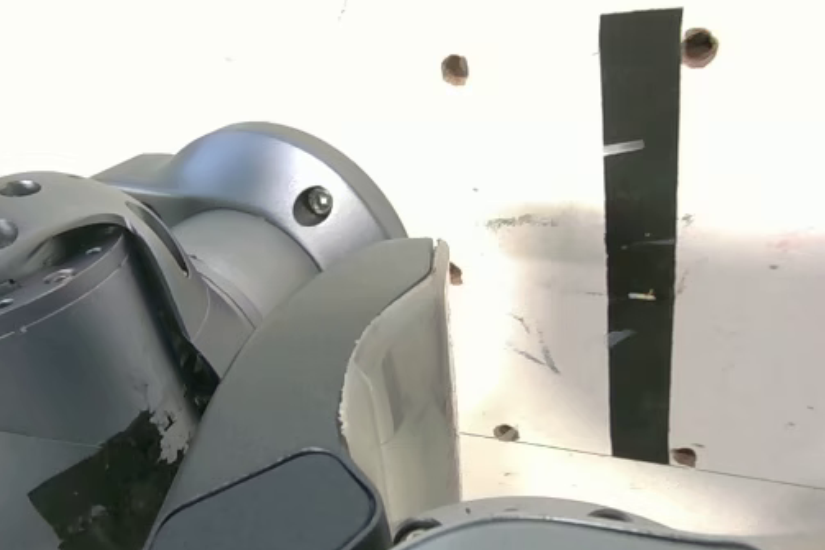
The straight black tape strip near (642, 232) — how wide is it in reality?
2.0 centimetres
